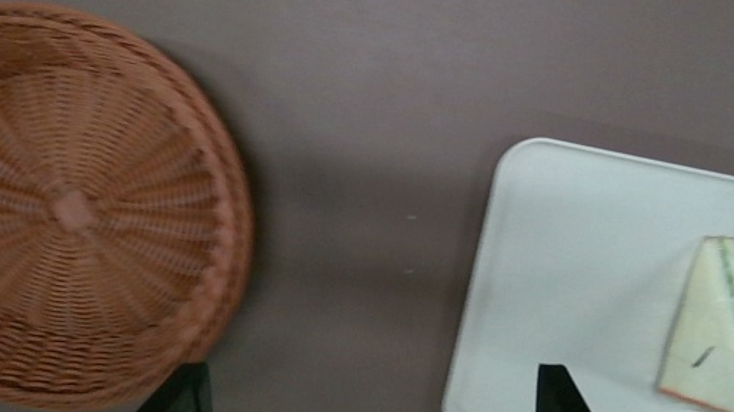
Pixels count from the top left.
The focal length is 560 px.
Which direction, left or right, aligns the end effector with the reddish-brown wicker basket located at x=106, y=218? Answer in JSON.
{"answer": "left"}
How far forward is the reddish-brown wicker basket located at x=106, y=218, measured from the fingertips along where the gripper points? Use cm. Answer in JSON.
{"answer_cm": 26.7}
